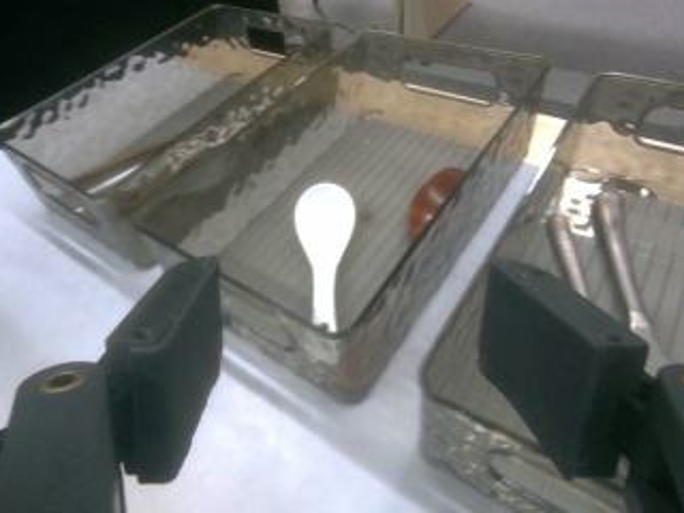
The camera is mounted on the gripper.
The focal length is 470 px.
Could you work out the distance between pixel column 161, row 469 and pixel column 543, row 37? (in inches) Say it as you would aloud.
seventy-three inches

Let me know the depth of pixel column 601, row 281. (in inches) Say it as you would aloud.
twelve inches

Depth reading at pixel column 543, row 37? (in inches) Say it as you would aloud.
sixty-four inches

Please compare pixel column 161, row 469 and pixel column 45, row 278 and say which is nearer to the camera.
pixel column 161, row 469

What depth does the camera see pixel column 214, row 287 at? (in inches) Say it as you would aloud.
three inches

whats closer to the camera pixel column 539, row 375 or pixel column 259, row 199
pixel column 539, row 375

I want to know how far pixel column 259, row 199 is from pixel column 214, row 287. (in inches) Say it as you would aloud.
eleven inches

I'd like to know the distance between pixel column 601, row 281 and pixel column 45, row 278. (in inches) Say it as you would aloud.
fifteen inches

